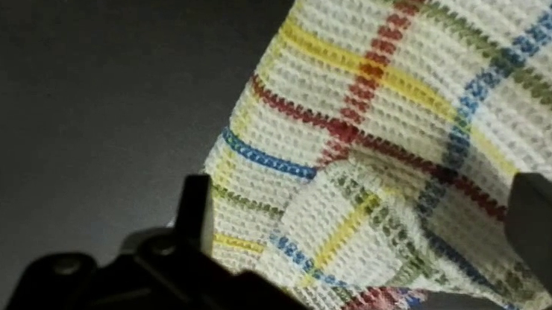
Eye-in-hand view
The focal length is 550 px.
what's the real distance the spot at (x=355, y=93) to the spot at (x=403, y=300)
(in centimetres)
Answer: 10.2 cm
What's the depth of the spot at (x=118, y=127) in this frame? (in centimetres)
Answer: 31.7 cm
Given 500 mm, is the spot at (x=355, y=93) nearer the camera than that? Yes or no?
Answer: Yes
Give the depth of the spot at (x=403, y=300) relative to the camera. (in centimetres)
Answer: 25.3 cm
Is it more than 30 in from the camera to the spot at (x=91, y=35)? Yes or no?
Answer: No
